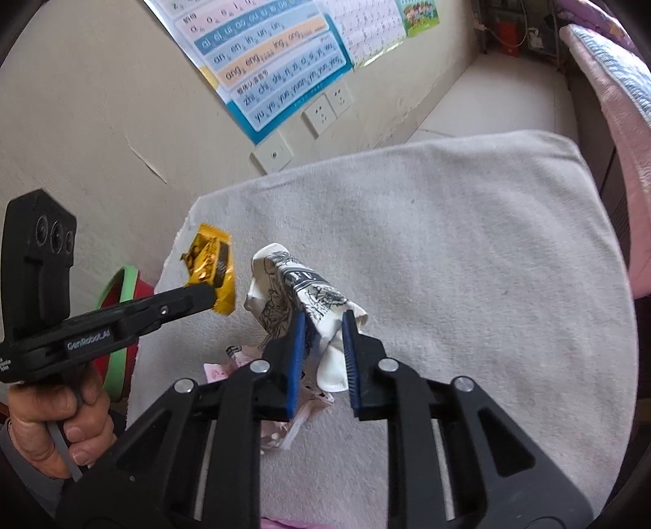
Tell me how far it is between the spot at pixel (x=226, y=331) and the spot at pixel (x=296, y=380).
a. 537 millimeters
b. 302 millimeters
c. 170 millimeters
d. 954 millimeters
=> c
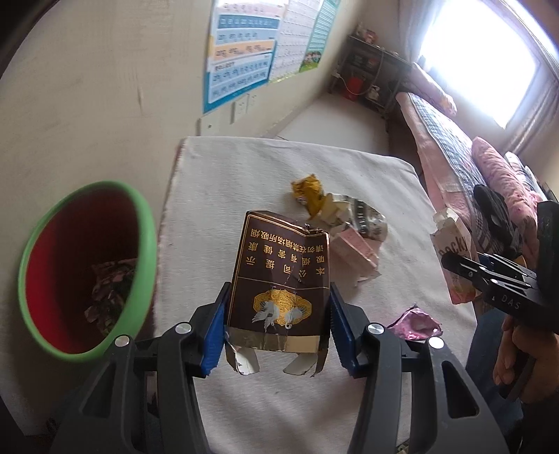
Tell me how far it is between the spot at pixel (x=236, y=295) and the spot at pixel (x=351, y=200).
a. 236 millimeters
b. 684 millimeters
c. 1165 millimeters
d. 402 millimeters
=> a
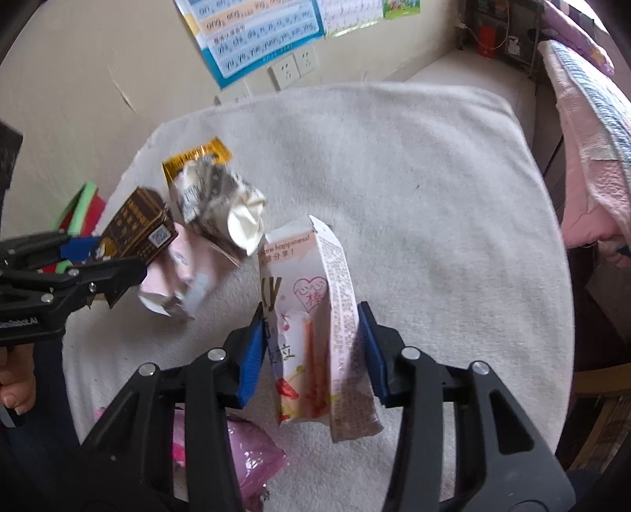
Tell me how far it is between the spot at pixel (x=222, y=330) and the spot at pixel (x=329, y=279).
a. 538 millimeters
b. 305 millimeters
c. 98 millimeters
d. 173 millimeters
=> c
